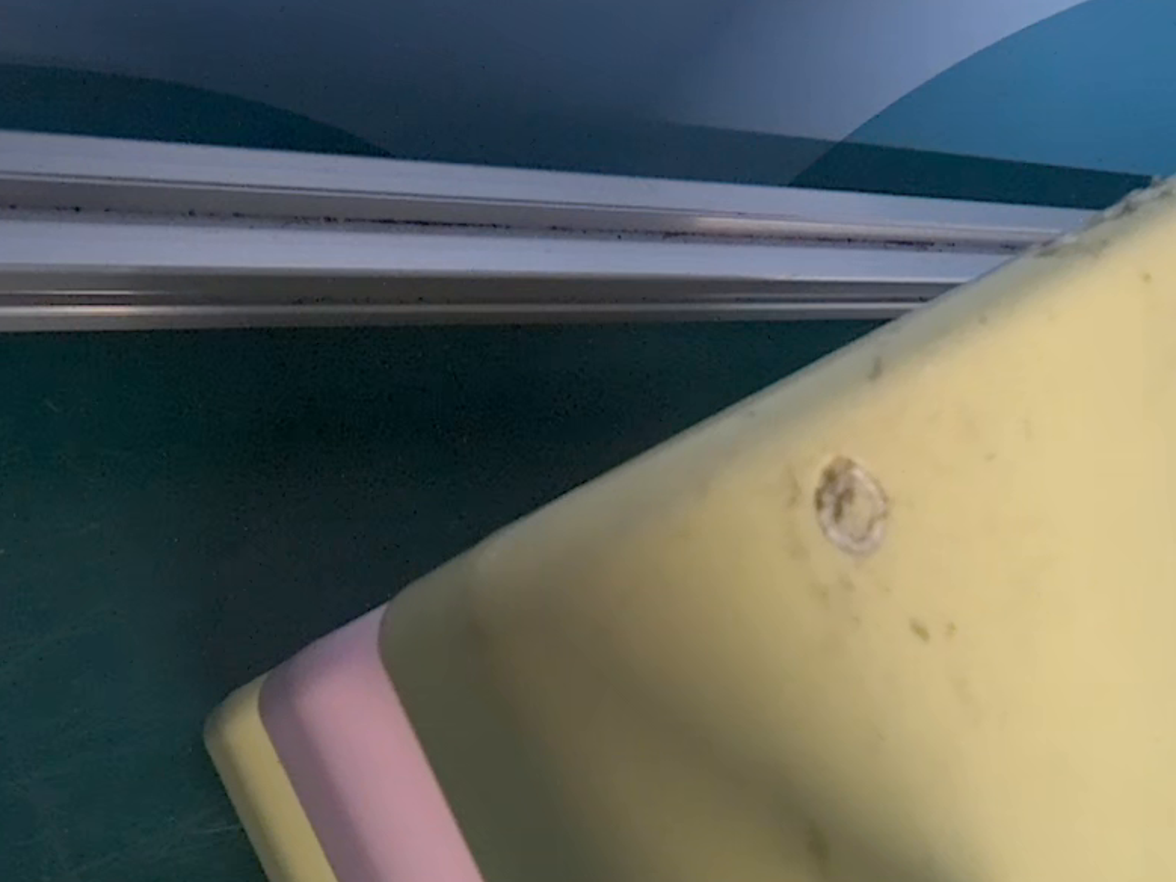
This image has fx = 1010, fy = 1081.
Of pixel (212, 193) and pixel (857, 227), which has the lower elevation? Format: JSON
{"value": "pixel (857, 227)"}
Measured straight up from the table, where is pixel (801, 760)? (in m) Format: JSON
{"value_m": 0.224}
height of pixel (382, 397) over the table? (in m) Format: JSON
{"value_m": 0.000}
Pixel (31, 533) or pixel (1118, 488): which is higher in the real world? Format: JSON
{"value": "pixel (1118, 488)"}
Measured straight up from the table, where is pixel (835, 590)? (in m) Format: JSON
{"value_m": 0.226}
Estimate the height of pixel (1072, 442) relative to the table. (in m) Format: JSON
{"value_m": 0.226}
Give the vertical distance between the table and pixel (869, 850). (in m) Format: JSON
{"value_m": 0.224}
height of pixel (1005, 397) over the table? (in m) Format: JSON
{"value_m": 0.226}
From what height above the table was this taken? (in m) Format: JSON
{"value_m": 0.307}
